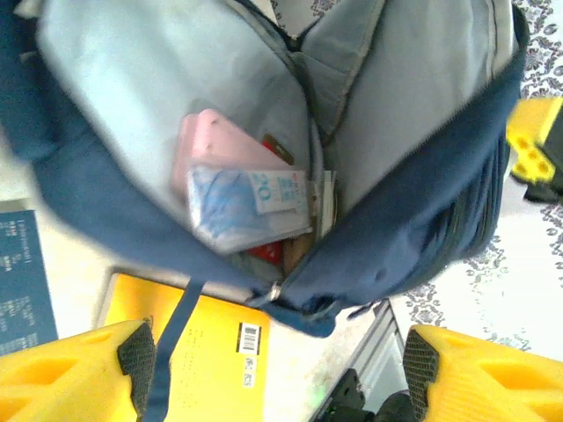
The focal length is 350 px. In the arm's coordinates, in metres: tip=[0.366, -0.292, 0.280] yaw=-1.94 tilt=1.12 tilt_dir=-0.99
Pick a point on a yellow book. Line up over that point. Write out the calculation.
Yellow book: at (220, 356)
Going straight down, the gripper lands at: (7, 339)
Error right in the picture ≈ 0.195 m
Error up in the picture ≈ -0.014 m
Picture right, in the arm's axes = (cos(yaw), sin(yaw)) = (cos(-1.94), sin(-1.94)) = (-0.361, -0.933)
Picture up, in the arm's axes = (-sin(yaw), cos(yaw)) = (0.933, -0.361)
Move = error right × picture right + error up × picture up = 0.195 × (-0.361, -0.933) + (-0.014) × (0.933, -0.361) = (-0.083, -0.177) m
Goal = tip + move = (0.366, -0.292) + (-0.083, -0.177) = (0.283, -0.469) m
Distance to move = √((-0.083)² + (-0.177)²) = 0.195 m
Already lined up (within 0.02 m)? 0.195 ≥ 0.02, so no
